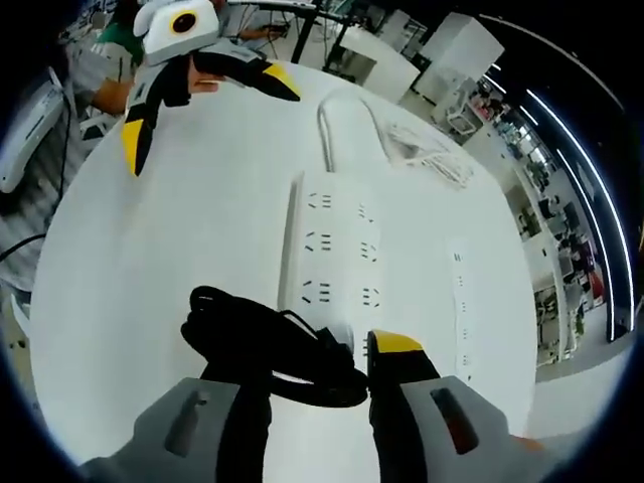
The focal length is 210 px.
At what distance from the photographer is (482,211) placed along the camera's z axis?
17.20 inches

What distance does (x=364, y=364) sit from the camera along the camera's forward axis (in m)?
0.158

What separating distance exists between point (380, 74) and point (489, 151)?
1577 mm

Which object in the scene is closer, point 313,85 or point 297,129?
point 297,129

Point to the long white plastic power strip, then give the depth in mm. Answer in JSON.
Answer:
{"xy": [332, 257], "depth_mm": 186}

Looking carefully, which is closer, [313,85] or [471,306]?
[471,306]

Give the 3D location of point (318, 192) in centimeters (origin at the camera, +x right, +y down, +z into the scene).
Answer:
(-0.2, -4.9, 21.4)

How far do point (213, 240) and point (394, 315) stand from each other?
20.5cm

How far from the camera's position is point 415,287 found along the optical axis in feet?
0.805

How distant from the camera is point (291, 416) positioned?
0.459 ft

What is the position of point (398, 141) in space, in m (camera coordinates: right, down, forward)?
(0.155, -0.197, 0.369)

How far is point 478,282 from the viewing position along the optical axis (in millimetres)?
308

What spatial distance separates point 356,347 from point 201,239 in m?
0.169

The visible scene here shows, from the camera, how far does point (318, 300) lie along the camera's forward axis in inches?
6.60

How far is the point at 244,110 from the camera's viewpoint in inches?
10.87

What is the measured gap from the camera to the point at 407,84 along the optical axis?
1.456m

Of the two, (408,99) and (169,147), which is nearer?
(169,147)

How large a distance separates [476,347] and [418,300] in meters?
0.169
